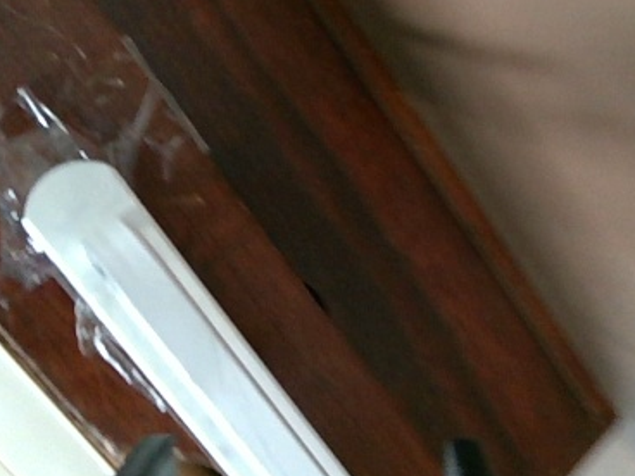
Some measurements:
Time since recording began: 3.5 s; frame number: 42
How far is the point seen at (209, 385) from where the picture was taken (mm)?
227 mm

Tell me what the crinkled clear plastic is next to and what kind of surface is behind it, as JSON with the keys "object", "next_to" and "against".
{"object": "crinkled clear plastic", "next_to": "long white object with a rounded end", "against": "dark reddish-brown wood"}

How far apart are the point seen at (364, 290) and the spot at (14, 399) in real space, point to point (mm)?
166 mm

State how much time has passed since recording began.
3.5 s have passed since recording began.

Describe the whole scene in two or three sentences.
Dark reddish-brown wood runs diagonally across the view, with a long white object with a rounded end and some shiny, crinkled clear plastic at the left. A plain beige surface fills the upper right, and a pale strip shows in the lower left corner. Blurry dark gripper tips poke in at the bottom edge.

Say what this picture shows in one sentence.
A long white object with a rounded end lies beside crinkled clear plastic against dark reddish-brown wood, in a slightly blurry close-up.

How far is the point seen at (364, 290) from where the picture was taken (mm)?
346 mm

